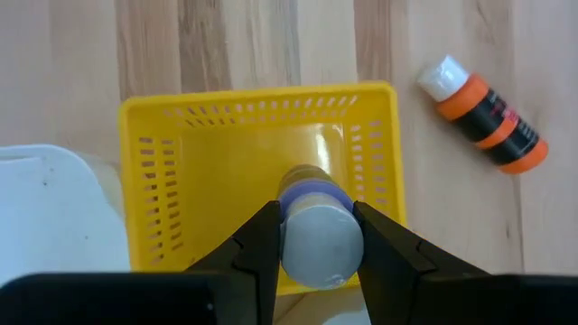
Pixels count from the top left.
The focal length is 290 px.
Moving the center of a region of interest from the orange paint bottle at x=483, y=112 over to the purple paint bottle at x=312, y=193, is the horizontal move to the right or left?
Left
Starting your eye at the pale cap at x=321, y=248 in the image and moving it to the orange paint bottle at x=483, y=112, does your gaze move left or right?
Right
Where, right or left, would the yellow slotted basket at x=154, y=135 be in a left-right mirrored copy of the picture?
Right
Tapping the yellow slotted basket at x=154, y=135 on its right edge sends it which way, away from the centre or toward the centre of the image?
Away from the centre
